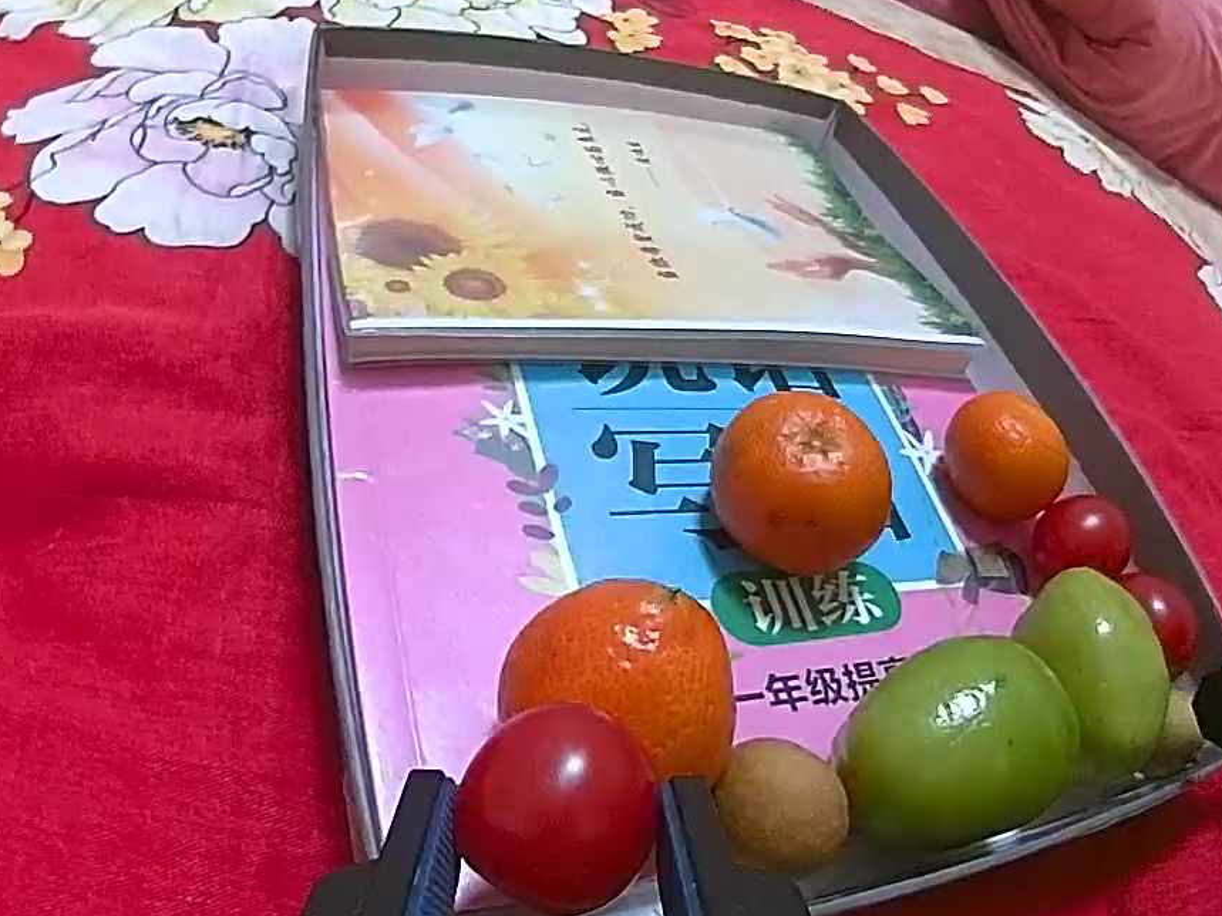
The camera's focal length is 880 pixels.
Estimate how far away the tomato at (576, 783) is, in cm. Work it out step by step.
Actual size ≈ 2.8 cm
Edge pixels: (504, 892), (617, 723)
Apparent size = √((617 - 504)² + (892 - 723)²) = 203 px
Distance from the camera = focal length · actual size / apparent size = 880 · 2.8 / 203 = 12.1 cm
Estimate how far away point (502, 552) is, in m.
0.187
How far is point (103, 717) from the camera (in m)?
0.147
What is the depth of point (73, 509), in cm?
17.1
